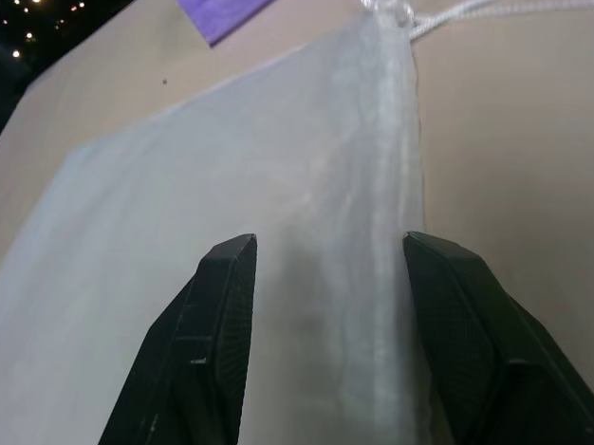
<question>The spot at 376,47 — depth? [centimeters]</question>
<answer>Approximately 15.3 cm.</answer>
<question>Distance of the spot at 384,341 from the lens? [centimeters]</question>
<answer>Approximately 9.1 cm.</answer>
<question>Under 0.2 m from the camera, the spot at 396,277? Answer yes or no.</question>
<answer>Yes.</answer>
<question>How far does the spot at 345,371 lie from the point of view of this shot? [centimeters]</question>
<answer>Approximately 8.8 cm.</answer>
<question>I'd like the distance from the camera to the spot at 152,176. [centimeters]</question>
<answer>Approximately 20.3 cm.</answer>
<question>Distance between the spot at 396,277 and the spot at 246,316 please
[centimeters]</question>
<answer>Approximately 4.1 cm.</answer>
